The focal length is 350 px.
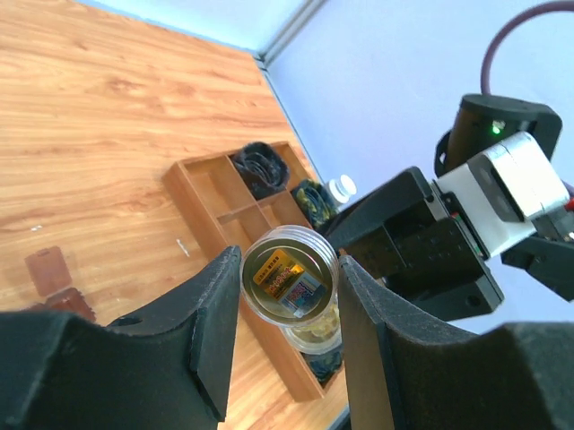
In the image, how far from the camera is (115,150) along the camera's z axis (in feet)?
1.457

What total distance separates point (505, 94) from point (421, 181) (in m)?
0.538

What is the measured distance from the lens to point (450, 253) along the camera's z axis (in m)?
0.223

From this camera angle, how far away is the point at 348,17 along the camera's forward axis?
757 mm

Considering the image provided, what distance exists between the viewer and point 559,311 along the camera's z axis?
2.035 feet

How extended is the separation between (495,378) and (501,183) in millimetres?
172

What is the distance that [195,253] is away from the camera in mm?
454

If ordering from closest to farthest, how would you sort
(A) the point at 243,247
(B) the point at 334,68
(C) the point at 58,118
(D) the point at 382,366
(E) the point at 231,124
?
(D) the point at 382,366
(C) the point at 58,118
(A) the point at 243,247
(E) the point at 231,124
(B) the point at 334,68

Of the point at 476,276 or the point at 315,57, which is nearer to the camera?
the point at 476,276

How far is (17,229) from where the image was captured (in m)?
0.329

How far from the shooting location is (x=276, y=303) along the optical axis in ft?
0.462

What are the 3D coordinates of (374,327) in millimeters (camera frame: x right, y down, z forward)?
(19, 26, 82)

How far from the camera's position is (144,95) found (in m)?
0.522

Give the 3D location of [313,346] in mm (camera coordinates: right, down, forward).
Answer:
(12, 73, 199)

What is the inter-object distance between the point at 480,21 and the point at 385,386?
2.440 feet

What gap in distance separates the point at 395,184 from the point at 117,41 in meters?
0.523

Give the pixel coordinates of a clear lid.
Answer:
(290,277)
